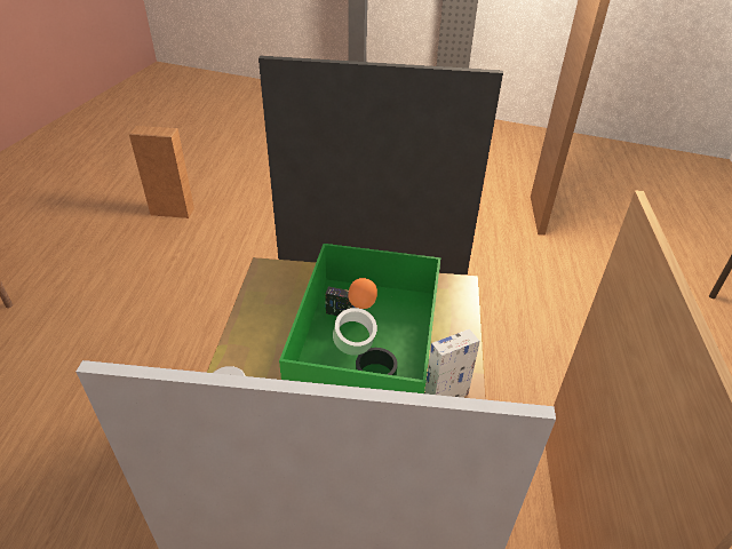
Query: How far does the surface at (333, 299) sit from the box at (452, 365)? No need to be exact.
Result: 0.4 m
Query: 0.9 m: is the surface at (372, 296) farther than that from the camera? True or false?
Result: True
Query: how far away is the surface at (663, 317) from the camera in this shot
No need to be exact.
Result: 1.2 m
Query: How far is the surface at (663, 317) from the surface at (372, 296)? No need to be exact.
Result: 0.6 m
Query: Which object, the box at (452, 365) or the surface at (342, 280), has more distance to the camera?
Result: The surface at (342, 280)
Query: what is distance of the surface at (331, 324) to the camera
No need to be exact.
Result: 1.4 m
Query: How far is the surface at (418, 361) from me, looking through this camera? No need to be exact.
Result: 1.3 m
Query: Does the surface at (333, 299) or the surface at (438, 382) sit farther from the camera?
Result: The surface at (333, 299)
